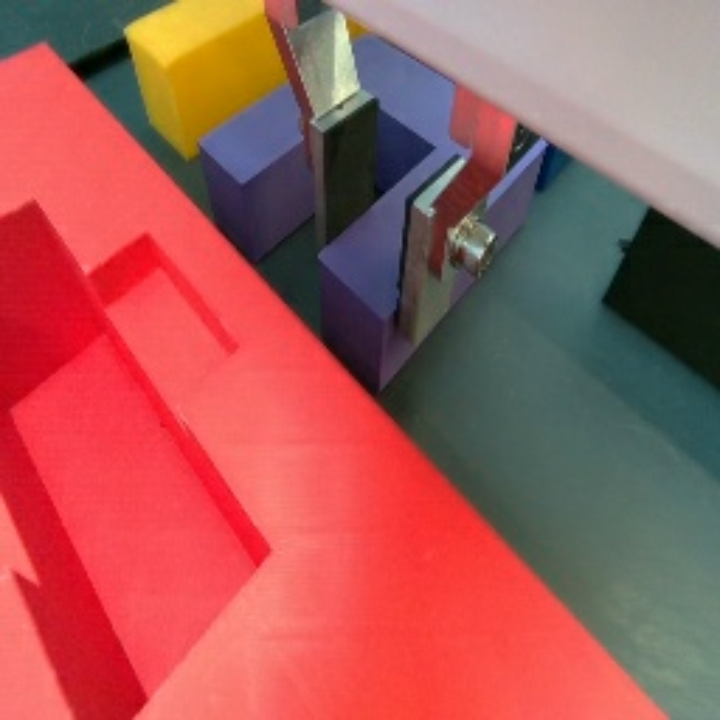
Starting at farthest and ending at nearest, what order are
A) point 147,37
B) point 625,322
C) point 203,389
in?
point 147,37, point 625,322, point 203,389

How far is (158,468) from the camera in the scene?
0.439ft

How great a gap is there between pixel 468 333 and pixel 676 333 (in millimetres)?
75

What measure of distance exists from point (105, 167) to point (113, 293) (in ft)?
0.106

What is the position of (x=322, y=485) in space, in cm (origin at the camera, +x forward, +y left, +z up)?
(8.4, 0.6, -1.7)

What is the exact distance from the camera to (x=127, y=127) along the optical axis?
23.1 centimetres

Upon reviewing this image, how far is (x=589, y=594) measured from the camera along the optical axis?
12.7cm

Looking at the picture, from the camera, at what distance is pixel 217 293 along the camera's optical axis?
105 millimetres

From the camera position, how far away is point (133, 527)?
0.412ft

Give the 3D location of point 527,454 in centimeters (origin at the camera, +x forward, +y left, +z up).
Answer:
(14.7, -5.9, -2.3)

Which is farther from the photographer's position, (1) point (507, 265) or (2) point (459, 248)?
(1) point (507, 265)

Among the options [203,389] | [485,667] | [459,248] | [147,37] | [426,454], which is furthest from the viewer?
[147,37]

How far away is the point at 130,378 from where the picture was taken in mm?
149

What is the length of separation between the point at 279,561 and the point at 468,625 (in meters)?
0.033

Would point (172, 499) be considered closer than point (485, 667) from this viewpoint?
No

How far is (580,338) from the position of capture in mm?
169

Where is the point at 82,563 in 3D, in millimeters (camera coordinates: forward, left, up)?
(121, 75, -42)

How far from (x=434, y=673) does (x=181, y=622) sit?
7.4 cm

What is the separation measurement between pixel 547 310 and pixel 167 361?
14.1cm

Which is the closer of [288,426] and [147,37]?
[288,426]

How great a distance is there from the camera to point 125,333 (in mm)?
112

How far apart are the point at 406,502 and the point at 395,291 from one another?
0.076 meters

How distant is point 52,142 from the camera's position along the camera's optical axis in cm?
13.2
